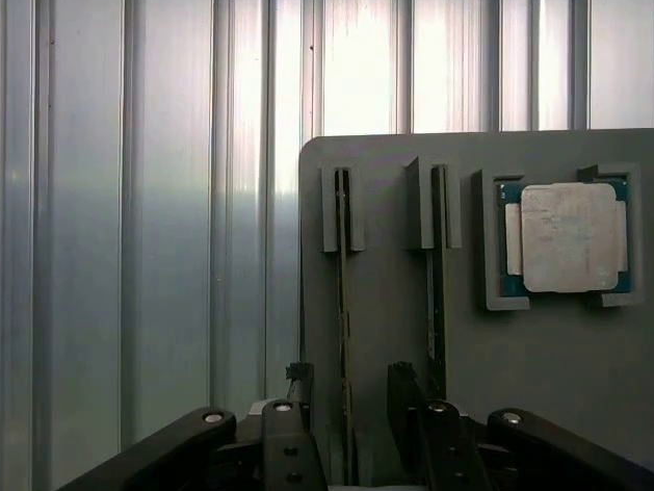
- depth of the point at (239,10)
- 18.4 cm
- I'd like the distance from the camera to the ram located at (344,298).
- 15.9 cm
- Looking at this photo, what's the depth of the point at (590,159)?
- 17.6 cm
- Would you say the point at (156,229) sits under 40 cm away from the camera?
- Yep
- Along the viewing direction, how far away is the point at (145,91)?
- 18.2 cm
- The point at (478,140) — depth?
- 17.6 cm
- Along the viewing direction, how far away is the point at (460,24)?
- 18.4 cm
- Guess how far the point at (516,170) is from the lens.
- 17.4 cm
